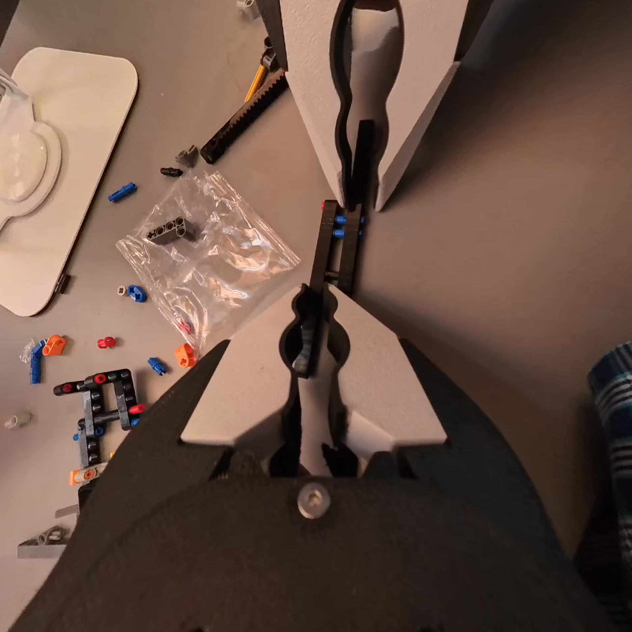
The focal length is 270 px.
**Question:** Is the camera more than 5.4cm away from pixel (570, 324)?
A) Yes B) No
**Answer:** A

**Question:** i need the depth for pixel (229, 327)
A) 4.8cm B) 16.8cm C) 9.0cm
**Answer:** B

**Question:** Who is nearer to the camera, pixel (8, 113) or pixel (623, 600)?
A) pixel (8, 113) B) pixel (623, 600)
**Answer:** B

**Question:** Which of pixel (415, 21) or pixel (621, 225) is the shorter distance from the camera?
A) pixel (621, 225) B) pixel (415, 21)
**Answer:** B

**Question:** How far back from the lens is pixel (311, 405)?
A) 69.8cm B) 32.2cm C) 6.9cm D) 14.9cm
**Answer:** D

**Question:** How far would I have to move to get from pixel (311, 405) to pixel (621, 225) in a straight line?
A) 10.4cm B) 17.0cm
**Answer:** B

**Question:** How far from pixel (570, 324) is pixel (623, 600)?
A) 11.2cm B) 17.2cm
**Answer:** A

